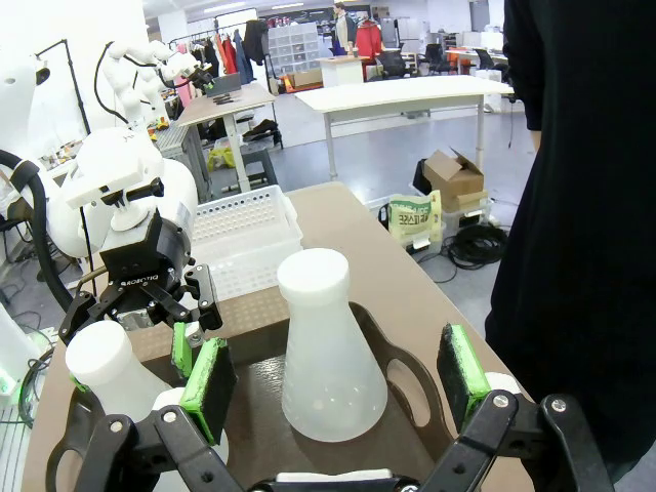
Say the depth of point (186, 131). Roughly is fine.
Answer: 7 feet
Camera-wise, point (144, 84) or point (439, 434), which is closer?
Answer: point (439, 434)
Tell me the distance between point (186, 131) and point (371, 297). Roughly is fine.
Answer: 7 feet
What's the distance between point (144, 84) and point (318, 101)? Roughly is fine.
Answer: 5 feet
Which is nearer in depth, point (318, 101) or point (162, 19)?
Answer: point (318, 101)
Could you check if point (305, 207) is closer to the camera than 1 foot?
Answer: no
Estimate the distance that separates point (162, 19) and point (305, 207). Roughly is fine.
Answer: 21 feet
